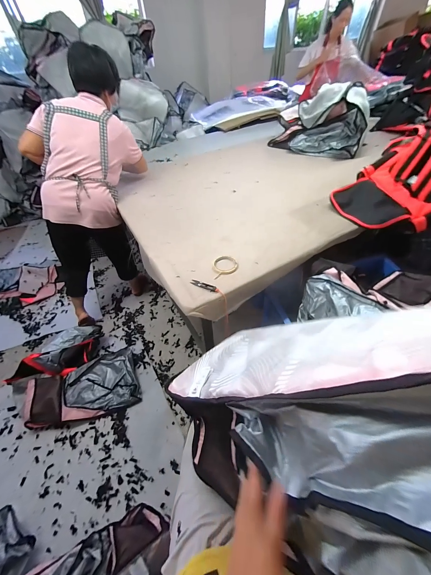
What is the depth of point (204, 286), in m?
0.751
